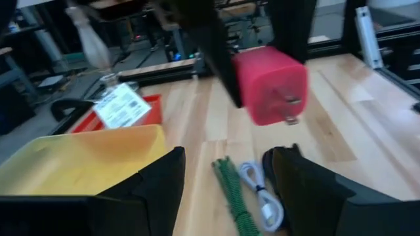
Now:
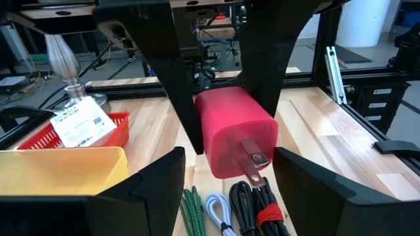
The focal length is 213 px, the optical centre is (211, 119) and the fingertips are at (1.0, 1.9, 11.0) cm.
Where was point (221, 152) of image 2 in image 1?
[258, 100]
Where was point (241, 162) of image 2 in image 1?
[277, 108]
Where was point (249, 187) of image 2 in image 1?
[282, 148]
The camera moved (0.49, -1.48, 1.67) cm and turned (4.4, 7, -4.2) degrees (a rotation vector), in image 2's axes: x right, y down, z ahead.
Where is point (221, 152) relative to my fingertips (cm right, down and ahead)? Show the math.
In image 1: (258, 100)
Lens distortion: small
Without the rotation = (258, 100) rotated by (-4.4, -7, 4.2) degrees = (232, 119)
Parallax in y = 119 − 152 = -33 px
Pixels from centre = 119 − 119 = 0 px
Depth = (focal length × move down − pixels from centre × move ahead) ÷ parallax = (213 × (-1.48) − 0 × 1.67) ÷ (-33) = (-315.24 − 0) ÷ (-33) = -315.24 ÷ (-33) = 9.6 cm
Right of the camera = (x − centre x) × depth ÷ focal length = (221 − 211) × 9.6 ÷ 213 = 0.5 cm
Down from the camera = (y − centre y) × depth ÷ focal length = (152 − 119) × 9.6 ÷ 213 = 1.5 cm
From the fingertips = (right, down, depth) − fingertips = (0.5, 1.5, 9.6) − (1.0, 1.9, 11.0) = (-0.5, -0.4, -1.4) cm
Between the fingers? yes
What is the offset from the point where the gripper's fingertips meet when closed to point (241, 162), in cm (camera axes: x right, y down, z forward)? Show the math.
In image 1: (277, 108)
Lens distortion: small
Without the rotation = (277, 108) rotated by (-4.4, -7, 4.2) degrees = (249, 128)
Parallax in y = 128 − 162 = -34 px
Pixels from centre = 128 − 119 = 9 px
Depth = (focal length × move down − pixels from centre × move ahead) ÷ parallax = (213 × (-1.48) − 9 × 1.67) ÷ (-34) = (-315.24 − 15.03) ÷ (-34) = -330.27 ÷ (-34) = 9.7 cm
Right of the camera = (x − centre x) × depth ÷ focal length = (241 − 211) × 9.7 ÷ 213 = 1.4 cm
Down from the camera = (y − centre y) × depth ÷ focal length = (162 − 119) × 9.7 ÷ 213 = 2.0 cm
From the fingertips = (right, down, depth) − fingertips = (1.4, 2.0, 9.7) − (1.0, 1.9, 11.0) = (0.4, 0.1, -1.3) cm
Between the fingers? yes
